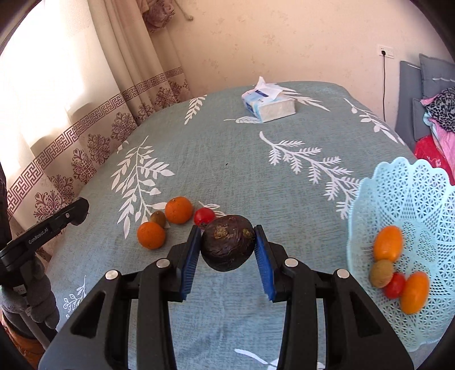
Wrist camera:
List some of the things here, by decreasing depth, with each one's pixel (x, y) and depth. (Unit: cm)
tissue pack: [267, 102]; 34.5 cm
orange fruit: [179, 210]; 22.6 cm
red cherry tomato: [203, 216]; 21.4 cm
orange fruit: [150, 235]; 20.5 cm

